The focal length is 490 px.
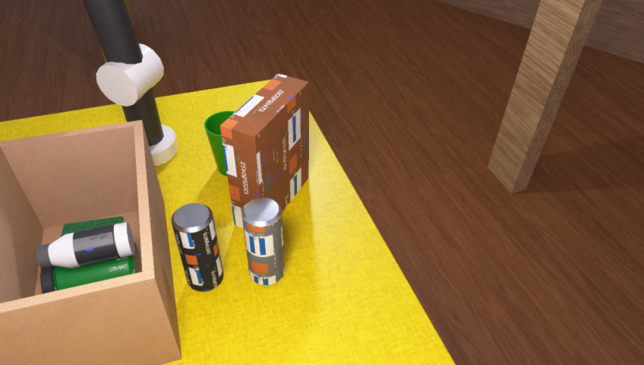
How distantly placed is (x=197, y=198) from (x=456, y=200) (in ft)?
4.487

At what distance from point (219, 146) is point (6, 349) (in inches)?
16.89

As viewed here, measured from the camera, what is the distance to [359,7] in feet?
11.144

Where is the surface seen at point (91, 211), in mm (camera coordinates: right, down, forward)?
(-372, 47, 796)

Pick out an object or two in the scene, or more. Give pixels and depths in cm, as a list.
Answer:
- bottle (87,247): 60.7 cm

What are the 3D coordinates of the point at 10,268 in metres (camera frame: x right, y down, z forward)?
(-0.400, 0.110, 0.632)

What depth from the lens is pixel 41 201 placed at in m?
0.755

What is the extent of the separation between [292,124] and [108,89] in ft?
1.047

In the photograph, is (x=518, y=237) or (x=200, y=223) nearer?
(x=200, y=223)

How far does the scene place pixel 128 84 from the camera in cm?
79.2

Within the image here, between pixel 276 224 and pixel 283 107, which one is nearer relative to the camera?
pixel 276 224

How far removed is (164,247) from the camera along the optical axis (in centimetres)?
68.9

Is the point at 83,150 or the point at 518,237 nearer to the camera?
the point at 83,150

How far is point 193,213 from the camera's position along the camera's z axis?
2.100ft

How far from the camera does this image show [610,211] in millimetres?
1958

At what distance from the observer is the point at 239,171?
717 mm

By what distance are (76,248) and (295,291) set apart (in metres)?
0.294

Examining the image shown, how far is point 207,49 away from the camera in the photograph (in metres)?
2.895
